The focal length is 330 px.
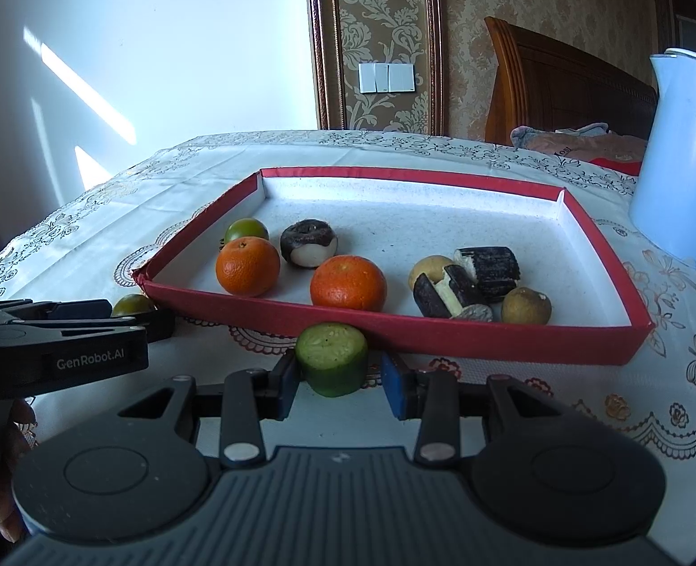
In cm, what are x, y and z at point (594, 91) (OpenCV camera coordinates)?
(116.2, -87.7, 104.1)

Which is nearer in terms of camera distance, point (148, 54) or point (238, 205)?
point (238, 205)

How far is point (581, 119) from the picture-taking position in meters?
1.065

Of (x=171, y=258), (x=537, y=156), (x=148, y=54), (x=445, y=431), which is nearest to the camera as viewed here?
(x=445, y=431)

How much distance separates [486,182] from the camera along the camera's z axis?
28.5 cm

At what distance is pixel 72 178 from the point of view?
72.6 centimetres

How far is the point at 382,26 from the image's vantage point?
2.425 ft

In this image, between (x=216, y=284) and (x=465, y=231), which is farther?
(x=465, y=231)

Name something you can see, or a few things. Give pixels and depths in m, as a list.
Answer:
- red-rimmed tray (395, 334): 0.161 m

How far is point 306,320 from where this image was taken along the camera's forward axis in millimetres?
171

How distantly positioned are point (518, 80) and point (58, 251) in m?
1.298

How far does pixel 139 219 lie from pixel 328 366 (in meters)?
0.345

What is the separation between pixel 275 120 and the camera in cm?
85.7

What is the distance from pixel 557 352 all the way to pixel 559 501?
135mm

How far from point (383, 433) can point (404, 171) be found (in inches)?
9.51

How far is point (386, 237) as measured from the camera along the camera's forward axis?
269 mm

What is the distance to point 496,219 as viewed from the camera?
284 mm

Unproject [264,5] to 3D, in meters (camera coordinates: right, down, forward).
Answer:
(-0.220, -0.744, 0.645)
